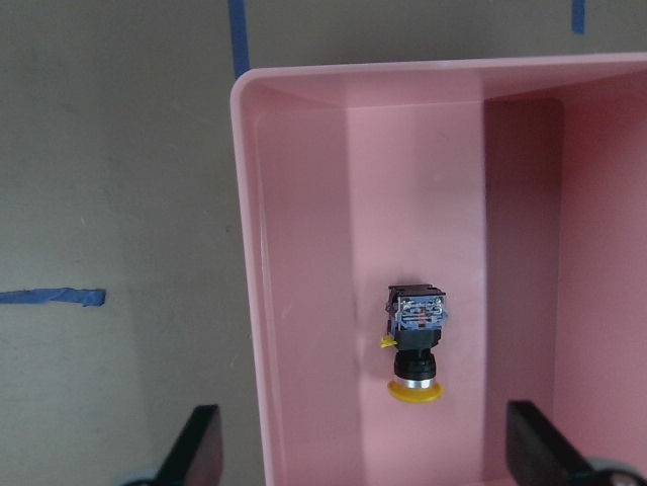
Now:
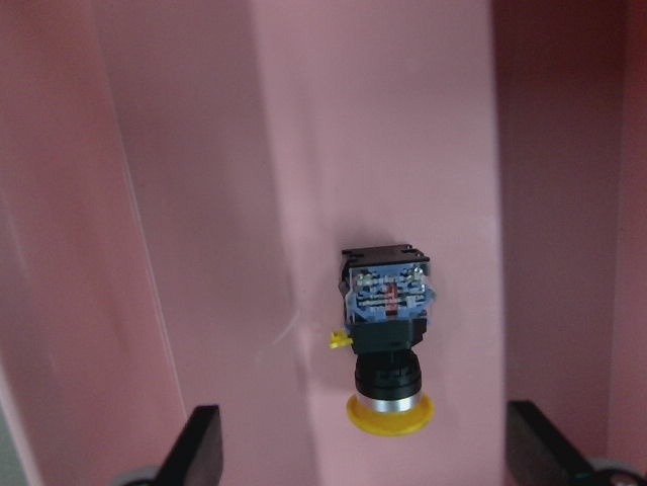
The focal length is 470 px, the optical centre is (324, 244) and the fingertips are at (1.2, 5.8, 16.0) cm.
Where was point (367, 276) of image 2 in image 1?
[408, 302]
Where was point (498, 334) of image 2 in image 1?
[483, 343]
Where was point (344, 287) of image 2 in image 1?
[390, 309]
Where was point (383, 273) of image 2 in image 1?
[418, 301]
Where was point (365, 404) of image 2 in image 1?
[400, 383]
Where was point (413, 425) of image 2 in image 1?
[431, 396]
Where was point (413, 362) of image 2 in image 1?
[432, 358]
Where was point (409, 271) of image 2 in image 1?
[433, 300]
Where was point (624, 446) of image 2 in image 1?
[564, 415]
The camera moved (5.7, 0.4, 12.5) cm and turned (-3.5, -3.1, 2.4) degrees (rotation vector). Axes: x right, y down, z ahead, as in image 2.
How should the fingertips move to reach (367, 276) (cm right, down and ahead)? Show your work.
Same point in image 1: (408, 302)
Lens distortion: small
Without the rotation = (408, 302) rotated by (3.5, 3.1, -2.4) degrees = (436, 269)
Parallax in x = 436 - 367 = 69 px
Pixels from centre = 436 - 324 = 112 px
Depth = (focal length * move right - pixels from centre * move ahead) / parallax = (470 * 5.7 - 112 * 12.5) / 69 = (2679 - 1400) / 69 = 1279 / 69 = 18.5 cm
Right of the camera = (x - centre x) * depth / focal length = (367 - 324) * 18.5 / 470 = 1.7 cm
Down from the camera = (y - centre y) * depth / focal length = (276 - 244) * 18.5 / 470 = 1.3 cm
Offset = (right, down, depth) - fingertips = (1.7, 1.3, 18.5) - (1.2, 5.8, 16.0) = (0.5, -4.5, 2.5) cm
Would closing now pinch that exact spot? no
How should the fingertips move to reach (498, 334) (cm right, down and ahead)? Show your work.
Same point in image 1: (483, 343)
Lens distortion: small, but the parallax is too slight for a reliable depth
Depth by eye ~ 22.9 cm
Right of the camera = (x - centre x) * depth / focal length = (498 - 324) * 22.9 / 470 = 8.5 cm
Down from the camera = (y - centre y) * depth / focal length = (334 - 244) * 22.9 / 470 = 4.4 cm
Offset = (right, down, depth) - fingertips = (8.5, 4.4, 22.9) - (1.2, 5.8, 16.0) = (7.3, -1.4, 6.9) cm
Would closing now pinch that exact spot? no
